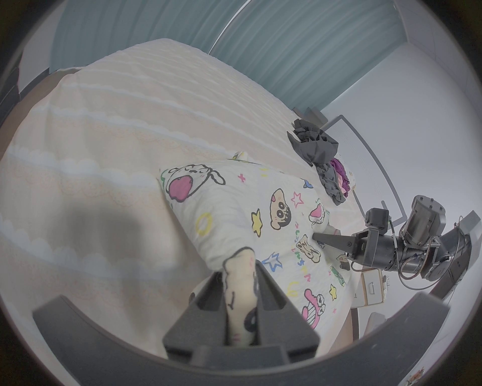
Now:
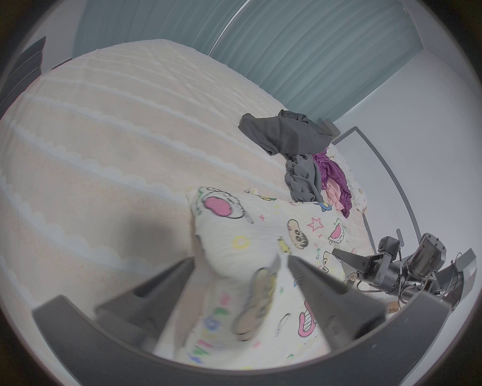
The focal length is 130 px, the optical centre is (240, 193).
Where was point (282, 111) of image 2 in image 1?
[298, 120]
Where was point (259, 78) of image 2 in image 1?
[257, 74]
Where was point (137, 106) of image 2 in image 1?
[262, 147]
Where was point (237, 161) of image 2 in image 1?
[309, 178]
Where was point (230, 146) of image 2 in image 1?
[302, 169]
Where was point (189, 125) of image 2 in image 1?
[287, 159]
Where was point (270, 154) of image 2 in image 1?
[311, 165]
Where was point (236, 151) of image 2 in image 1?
[305, 171]
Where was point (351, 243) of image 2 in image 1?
[351, 214]
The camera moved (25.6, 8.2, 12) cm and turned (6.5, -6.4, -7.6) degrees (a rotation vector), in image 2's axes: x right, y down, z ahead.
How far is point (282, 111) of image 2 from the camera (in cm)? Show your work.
In image 1: (298, 120)
Lens distortion: too large to triangulate
Estimated depth: about 50.7 cm
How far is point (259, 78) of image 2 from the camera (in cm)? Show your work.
In image 1: (257, 74)
Lens distortion: too large to triangulate
Estimated depth: about 101.3 cm
